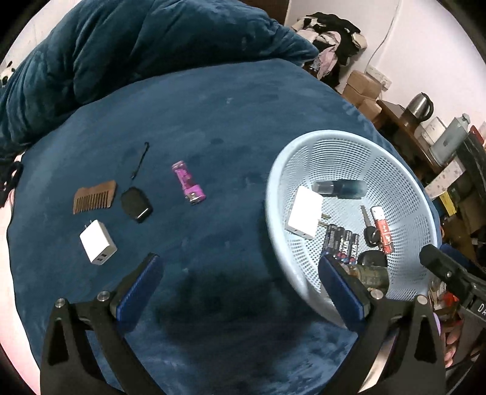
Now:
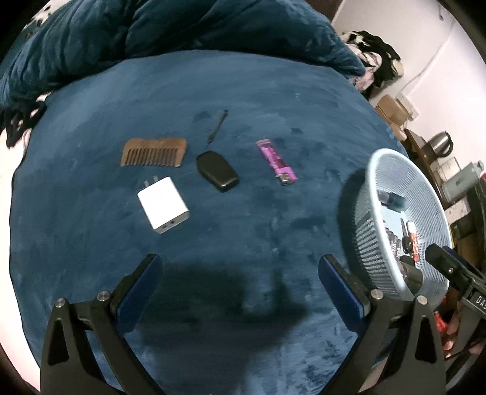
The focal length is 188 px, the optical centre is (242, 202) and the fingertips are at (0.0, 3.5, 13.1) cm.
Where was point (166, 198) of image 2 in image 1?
[96, 237]
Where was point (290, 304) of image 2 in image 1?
[200, 322]
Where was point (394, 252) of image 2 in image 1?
[345, 252]
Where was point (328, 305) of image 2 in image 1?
[242, 324]
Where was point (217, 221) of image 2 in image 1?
[136, 249]
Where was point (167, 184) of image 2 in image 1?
[96, 225]
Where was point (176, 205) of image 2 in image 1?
[102, 241]
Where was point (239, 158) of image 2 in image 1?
[155, 187]
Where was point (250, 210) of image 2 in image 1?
[162, 236]
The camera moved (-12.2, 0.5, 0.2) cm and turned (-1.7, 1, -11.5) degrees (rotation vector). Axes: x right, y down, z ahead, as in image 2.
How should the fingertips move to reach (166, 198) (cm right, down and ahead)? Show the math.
Match in image 1: (96, 237)
Lens distortion: too large to triangulate
Estimated depth: about 18.5 cm
Right of the camera: about -7.9 cm
Down from the camera: about -0.4 cm
Offset = (right, down, depth) - fingertips = (-7.9, -0.4, 18.5) - (0.0, 3.5, 13.1) = (-7.9, -3.9, 5.4) cm
If I closed now, would that point be between the fingertips? no
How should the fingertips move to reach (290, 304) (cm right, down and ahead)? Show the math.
Match in image 1: (200, 322)
Lens distortion: too large to triangulate
Estimated depth: about 17.5 cm
Right of the camera: about 5.2 cm
Down from the camera: about 10.9 cm
Offset = (right, down, depth) - fingertips = (5.2, 10.9, 17.5) - (0.0, 3.5, 13.1) = (5.2, 7.4, 4.4) cm
If I closed now, would that point be between the fingertips? no
